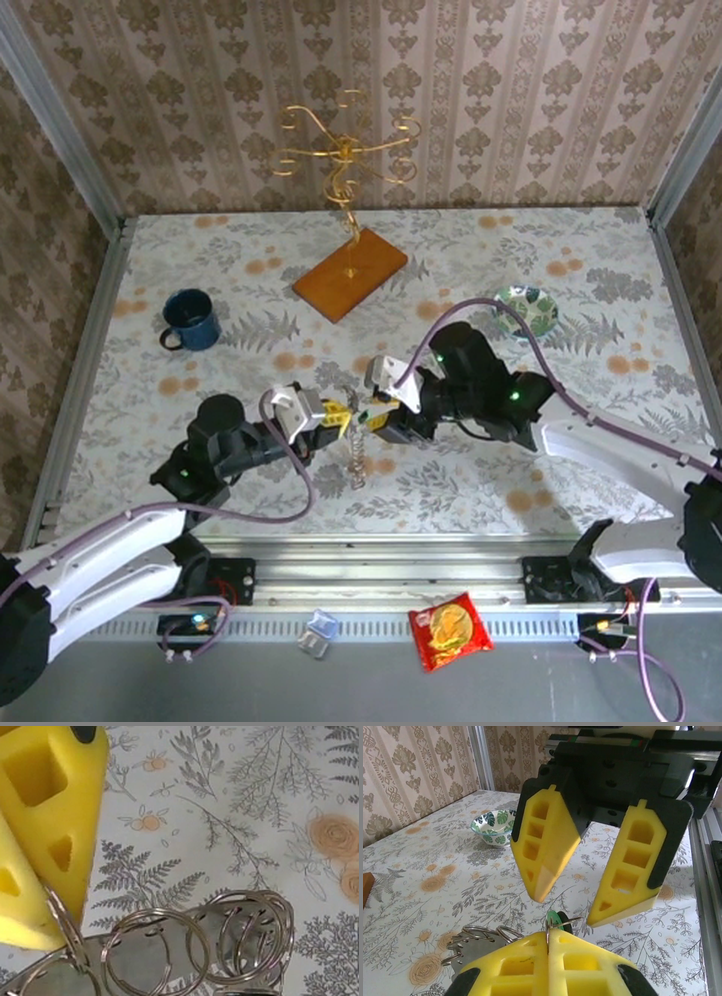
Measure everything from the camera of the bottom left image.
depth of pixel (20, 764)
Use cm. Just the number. 8.8
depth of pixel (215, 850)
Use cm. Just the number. 33.4
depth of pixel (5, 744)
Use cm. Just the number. 8.6
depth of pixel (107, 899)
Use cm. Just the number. 30.1
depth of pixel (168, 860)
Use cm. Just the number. 32.4
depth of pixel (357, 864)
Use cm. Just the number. 34.2
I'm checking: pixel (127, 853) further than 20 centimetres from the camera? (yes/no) Yes
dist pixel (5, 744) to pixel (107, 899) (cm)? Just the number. 22.0
